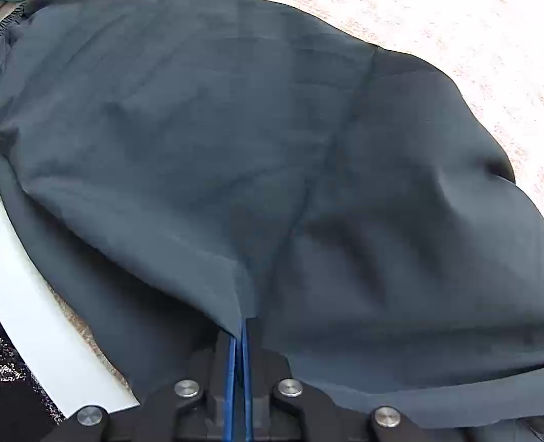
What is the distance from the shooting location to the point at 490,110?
8.16 inches

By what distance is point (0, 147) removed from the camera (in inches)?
6.67

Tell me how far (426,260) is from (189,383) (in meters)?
0.112

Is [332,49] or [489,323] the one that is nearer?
[489,323]

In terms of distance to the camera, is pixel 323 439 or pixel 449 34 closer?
pixel 323 439

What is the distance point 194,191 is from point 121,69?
0.359 ft

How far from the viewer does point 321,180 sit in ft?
0.489

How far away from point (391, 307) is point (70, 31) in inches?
11.95

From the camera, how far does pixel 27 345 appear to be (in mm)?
150

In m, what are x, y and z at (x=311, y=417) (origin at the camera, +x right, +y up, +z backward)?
(0.011, -0.047, -0.065)

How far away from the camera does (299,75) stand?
16.8cm

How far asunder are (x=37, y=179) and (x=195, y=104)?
0.352 feet

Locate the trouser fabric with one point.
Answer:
(238, 297)

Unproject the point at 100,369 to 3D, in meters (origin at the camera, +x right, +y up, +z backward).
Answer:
(-0.099, -0.086, -0.149)

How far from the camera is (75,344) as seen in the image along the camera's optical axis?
0.152m

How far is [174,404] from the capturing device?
0.065m

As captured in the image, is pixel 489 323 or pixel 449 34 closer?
pixel 489 323

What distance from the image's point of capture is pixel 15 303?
0.518ft
